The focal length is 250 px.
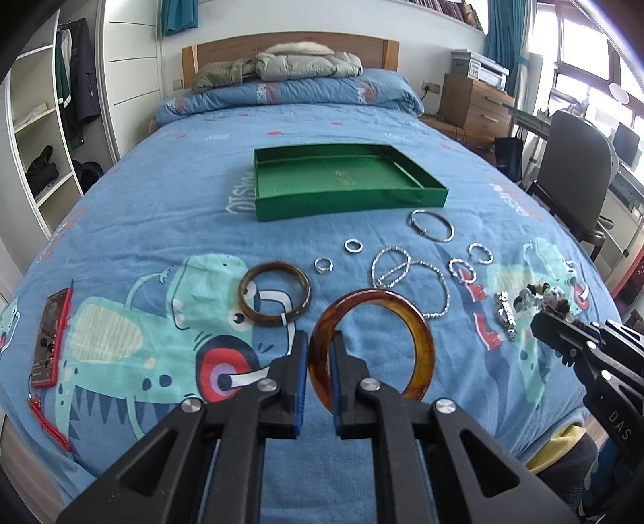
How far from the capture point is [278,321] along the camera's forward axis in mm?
220

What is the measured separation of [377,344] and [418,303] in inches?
2.58

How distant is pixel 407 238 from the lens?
30.3 centimetres

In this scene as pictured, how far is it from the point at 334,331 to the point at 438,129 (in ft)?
5.986

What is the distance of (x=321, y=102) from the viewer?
43.50 inches

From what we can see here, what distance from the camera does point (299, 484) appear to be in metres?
0.134

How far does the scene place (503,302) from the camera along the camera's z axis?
0.789ft

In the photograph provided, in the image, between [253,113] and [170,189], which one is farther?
[253,113]

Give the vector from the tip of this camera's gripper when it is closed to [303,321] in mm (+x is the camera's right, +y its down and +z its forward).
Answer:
(-14, 12, 99)

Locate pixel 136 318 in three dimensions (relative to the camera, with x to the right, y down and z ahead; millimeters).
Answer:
(-201, 52, 215)

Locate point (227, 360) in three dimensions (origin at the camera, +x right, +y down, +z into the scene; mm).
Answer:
(-82, 79, 201)

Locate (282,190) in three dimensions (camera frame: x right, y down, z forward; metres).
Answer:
(-0.057, -0.129, 0.373)

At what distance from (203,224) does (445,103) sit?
2114 millimetres

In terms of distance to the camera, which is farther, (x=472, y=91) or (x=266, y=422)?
(x=472, y=91)

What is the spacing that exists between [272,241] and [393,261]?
0.146m

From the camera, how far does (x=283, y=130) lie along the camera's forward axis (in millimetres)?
653

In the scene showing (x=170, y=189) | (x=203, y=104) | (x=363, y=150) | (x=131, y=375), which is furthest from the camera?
(x=203, y=104)

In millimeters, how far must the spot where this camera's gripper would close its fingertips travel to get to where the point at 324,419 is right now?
88

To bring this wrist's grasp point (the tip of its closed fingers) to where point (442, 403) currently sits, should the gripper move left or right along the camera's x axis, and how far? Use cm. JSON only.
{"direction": "right", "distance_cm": 4.2}

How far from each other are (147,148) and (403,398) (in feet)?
3.373

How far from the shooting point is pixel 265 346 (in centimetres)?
21.2

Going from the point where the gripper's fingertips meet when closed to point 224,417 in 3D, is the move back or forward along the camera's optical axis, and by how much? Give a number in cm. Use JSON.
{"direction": "back", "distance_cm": 6.3}

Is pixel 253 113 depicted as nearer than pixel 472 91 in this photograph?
Yes

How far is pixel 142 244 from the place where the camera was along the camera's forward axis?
290mm

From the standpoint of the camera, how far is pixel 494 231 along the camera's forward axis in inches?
13.25

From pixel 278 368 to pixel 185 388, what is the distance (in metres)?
0.146

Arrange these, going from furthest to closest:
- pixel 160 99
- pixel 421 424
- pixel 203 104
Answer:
pixel 160 99
pixel 203 104
pixel 421 424
